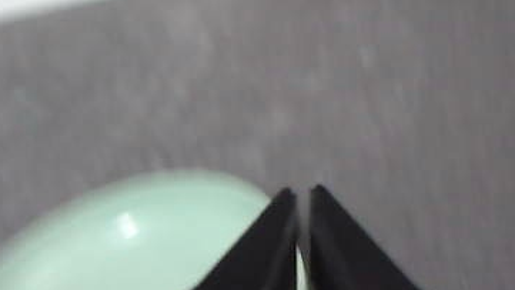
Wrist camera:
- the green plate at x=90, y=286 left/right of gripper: left
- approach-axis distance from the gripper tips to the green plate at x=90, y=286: 18 centimeters
